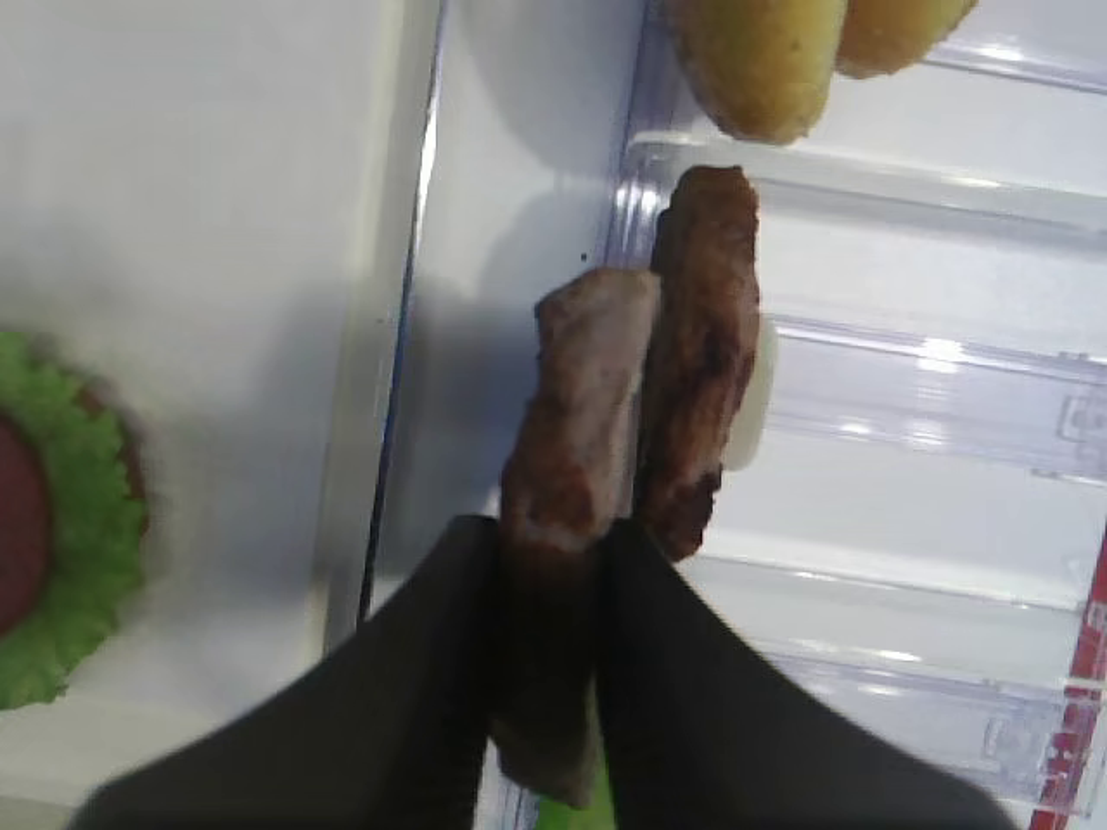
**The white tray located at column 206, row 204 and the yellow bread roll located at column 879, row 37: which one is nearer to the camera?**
yellow bread roll

